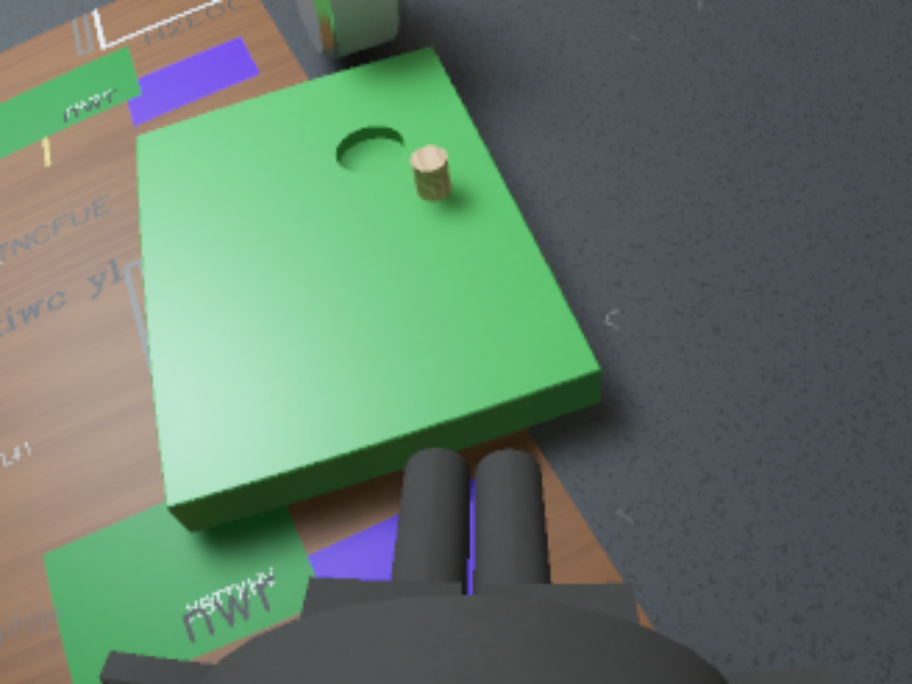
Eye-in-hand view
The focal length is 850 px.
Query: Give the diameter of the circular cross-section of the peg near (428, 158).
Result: About 1.1cm
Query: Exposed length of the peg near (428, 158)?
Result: About 1.3cm
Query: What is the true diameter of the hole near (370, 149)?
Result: About 2.4cm
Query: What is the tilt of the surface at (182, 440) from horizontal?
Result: About 0°
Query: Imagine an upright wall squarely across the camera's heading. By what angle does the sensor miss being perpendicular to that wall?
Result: About 36°
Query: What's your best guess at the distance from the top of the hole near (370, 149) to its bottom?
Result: About 0.6cm
